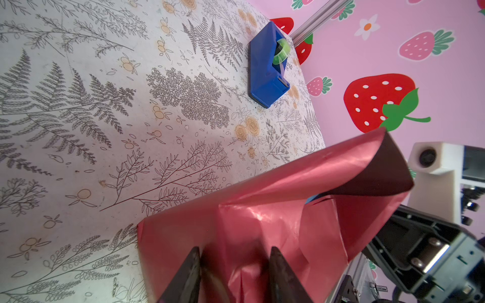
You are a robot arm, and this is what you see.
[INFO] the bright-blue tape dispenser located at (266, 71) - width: 3 in.
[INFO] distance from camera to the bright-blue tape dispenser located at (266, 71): 13 in.
